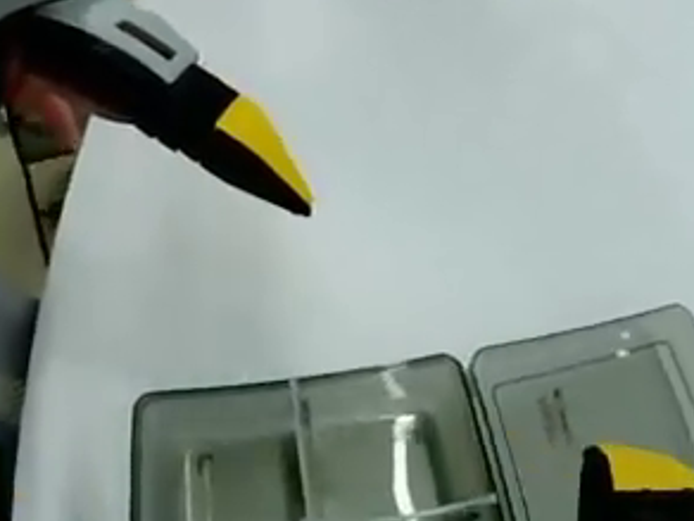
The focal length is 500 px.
- camera-to-point <540, 5> distance: 44.0 centimetres
- real distance point <172, 158> to point <379, 293>: 16.5 centimetres
- spatial distance point <343, 82> to point <502, 455>: 28.0 centimetres
- range point <683, 220> to point <540, 5>: 29.1 centimetres
- point <234, 412> depth from viewpoint: 17.3 centimetres
- point <683, 220>/point <343, 82> farther from lens: point <343, 82>
- point <172, 158> or point <502, 455> in front: point <502, 455>
